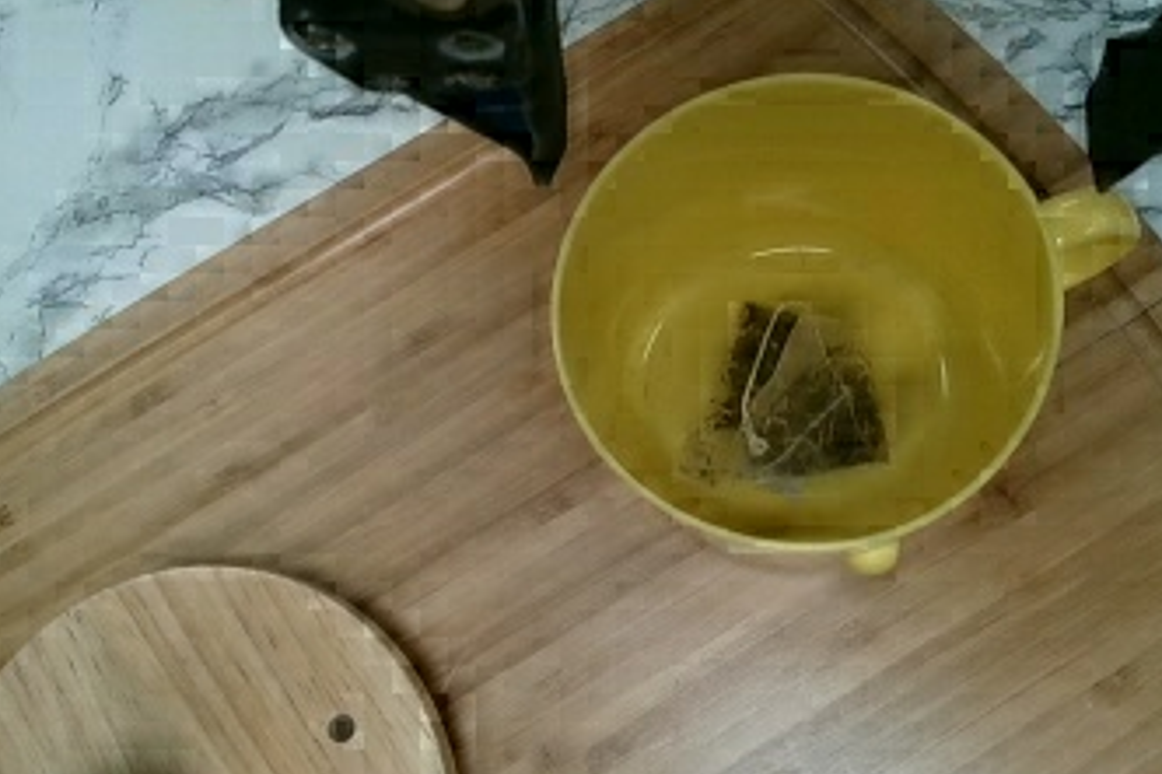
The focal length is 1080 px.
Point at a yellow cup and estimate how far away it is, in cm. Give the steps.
Location: (810, 190)
Edge pixels: (695, 528), (922, 101)
Span in the image = √((922 − 695)² + (528 − 101)²) = 484 px
Actual span ≈ 12.0 cm
Depth = focal length × actual span / span in the image = 1080 × 12.0 / 484 = 26.8 cm
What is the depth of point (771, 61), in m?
0.340
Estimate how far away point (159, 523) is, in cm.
32.4
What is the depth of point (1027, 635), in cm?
28.1
